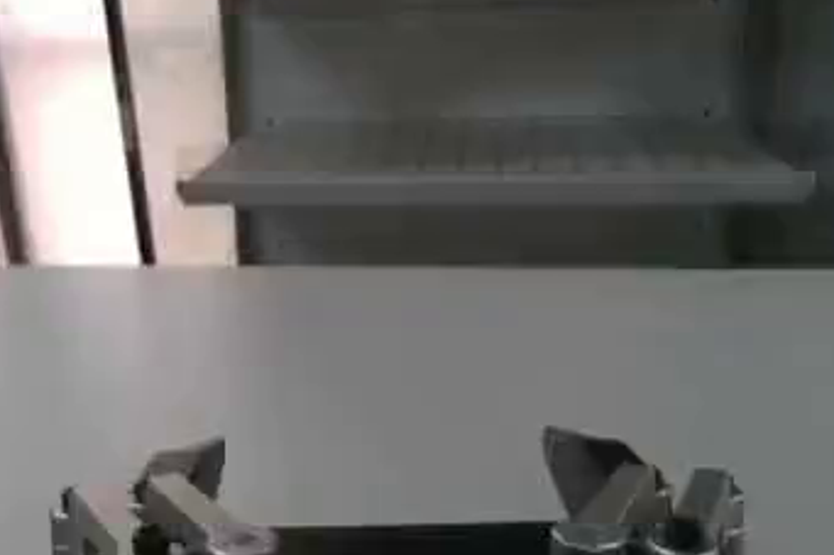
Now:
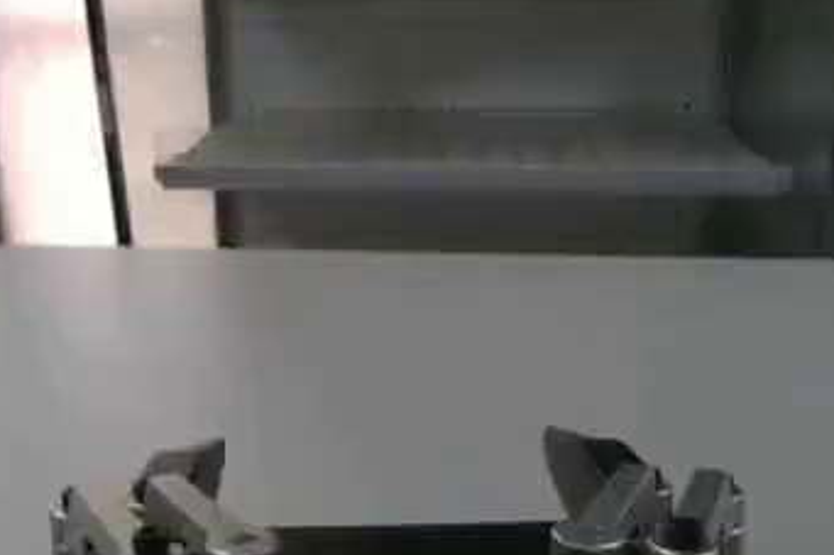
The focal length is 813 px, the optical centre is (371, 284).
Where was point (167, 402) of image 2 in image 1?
[203, 424]
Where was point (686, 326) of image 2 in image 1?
[721, 339]
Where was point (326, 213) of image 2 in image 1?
[346, 226]
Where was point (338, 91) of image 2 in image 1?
[356, 104]
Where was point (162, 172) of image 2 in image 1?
[183, 188]
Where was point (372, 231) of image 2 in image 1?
[392, 243]
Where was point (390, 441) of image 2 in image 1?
[429, 461]
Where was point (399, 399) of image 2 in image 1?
[436, 418]
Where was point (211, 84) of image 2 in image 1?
[230, 99]
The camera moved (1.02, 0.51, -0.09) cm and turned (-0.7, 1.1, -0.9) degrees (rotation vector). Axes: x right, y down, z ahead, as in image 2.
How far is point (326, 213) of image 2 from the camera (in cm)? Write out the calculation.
Same point in image 1: (346, 226)
Lens distortion: small
Corrected for the turn = (346, 226) rotated by (0.7, -1.1, 0.9) degrees = (331, 215)
Parallax in x = 331 - 326 = 5 px, too small to triangulate
Estimated depth ≈ 157.2 cm
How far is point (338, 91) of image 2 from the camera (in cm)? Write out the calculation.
Same point in image 1: (356, 104)
Lens distortion: small
Corrected for the turn = (356, 104) rotated by (0.7, -1.1, 0.9) degrees = (343, 93)
Parallax in x = 343 - 338 = 5 px, too small to triangulate
Estimated depth ≈ 151.2 cm
